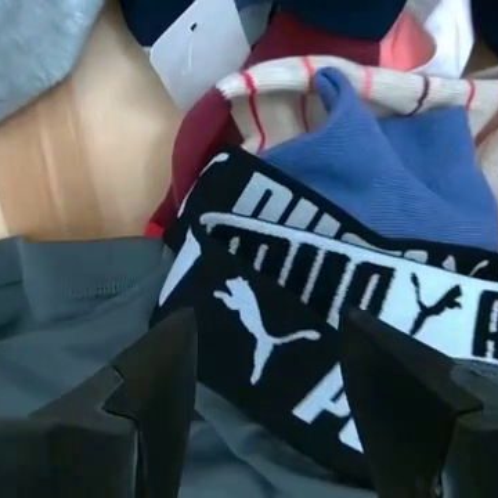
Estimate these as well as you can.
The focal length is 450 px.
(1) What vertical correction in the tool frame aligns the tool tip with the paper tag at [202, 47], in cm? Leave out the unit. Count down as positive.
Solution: -6.7
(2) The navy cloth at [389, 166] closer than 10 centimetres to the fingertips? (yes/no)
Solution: Yes.
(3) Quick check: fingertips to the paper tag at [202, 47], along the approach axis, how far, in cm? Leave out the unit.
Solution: 7.2
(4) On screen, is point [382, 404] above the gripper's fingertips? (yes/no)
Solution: No.
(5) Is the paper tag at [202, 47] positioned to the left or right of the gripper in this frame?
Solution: left
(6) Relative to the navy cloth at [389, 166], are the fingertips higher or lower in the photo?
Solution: Lower.
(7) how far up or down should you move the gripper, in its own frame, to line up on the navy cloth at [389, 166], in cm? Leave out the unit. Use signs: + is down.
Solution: -3.1
